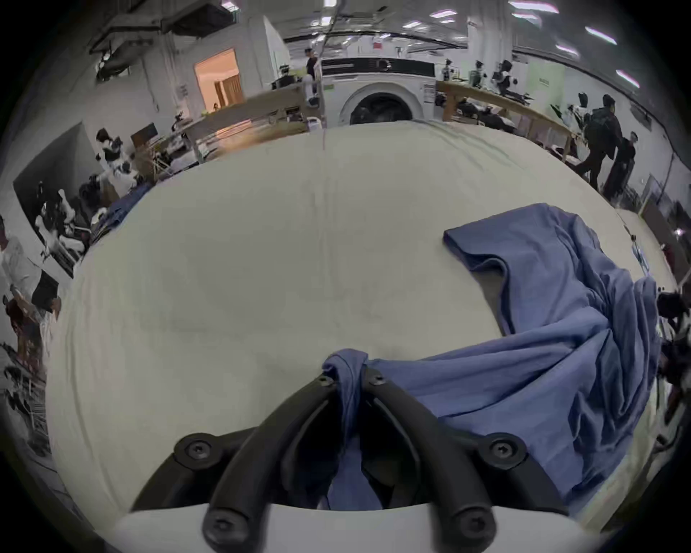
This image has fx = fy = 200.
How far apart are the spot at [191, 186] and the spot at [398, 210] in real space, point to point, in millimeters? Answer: They're about 517 mm apart.
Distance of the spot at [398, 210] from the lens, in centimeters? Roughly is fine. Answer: Roughly 24 cm.
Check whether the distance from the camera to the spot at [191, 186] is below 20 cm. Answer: no
